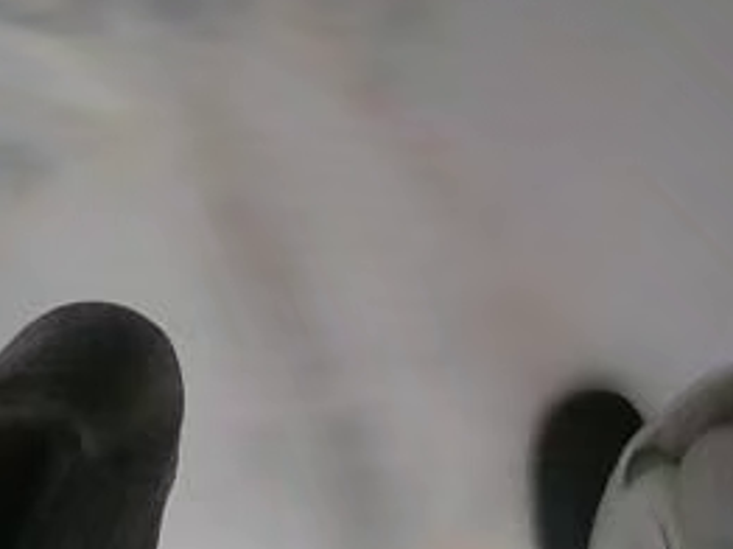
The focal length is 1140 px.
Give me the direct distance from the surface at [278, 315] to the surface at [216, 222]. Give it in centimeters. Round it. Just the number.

6

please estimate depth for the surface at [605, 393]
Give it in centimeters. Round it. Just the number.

60

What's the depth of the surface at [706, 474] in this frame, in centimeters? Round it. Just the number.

24

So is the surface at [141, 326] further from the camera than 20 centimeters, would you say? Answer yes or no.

No.

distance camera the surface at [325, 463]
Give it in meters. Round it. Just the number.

0.62

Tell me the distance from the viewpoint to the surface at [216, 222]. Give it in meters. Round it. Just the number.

0.63

